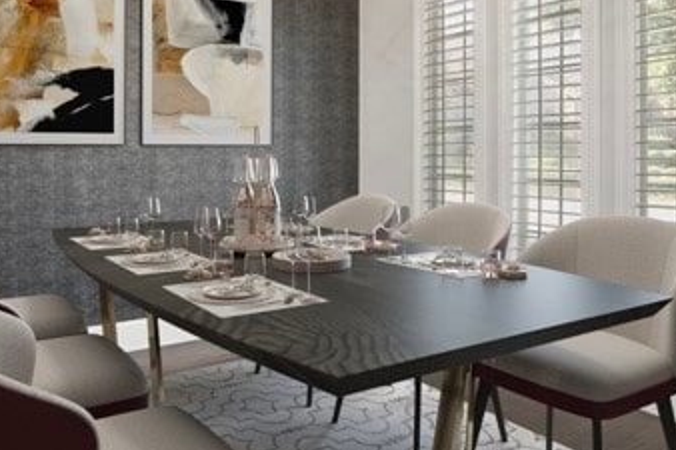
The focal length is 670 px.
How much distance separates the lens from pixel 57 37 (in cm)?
363

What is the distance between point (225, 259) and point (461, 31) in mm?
2647

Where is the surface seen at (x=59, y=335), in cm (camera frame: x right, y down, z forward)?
(-107, 42, 256)

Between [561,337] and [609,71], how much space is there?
2.23 meters

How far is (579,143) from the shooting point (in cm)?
352

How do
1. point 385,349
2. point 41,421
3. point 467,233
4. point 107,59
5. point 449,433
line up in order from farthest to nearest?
point 107,59
point 467,233
point 449,433
point 385,349
point 41,421

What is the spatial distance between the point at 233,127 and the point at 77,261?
2200 mm

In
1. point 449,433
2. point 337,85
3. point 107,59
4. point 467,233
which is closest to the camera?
point 449,433

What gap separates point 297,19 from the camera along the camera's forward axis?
4628 millimetres

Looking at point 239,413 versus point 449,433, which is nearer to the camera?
point 449,433

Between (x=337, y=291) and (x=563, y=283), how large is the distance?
0.66 meters

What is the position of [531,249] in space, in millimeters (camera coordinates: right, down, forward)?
(716, 83, 2571)

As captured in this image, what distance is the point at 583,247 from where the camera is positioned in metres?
2.54

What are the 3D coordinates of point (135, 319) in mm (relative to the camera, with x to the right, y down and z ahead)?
(-1243, 568, 4093)

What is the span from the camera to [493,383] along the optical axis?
2.27 m

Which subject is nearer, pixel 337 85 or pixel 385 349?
pixel 385 349

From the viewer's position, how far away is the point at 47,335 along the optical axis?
8.32 feet

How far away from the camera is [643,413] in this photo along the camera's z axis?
3.26m

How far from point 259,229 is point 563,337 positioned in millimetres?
1185

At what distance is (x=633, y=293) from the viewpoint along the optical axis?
1.87 metres

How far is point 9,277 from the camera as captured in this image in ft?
11.9

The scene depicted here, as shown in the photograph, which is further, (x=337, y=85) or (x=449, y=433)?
(x=337, y=85)

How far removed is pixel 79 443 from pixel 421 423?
2.14m
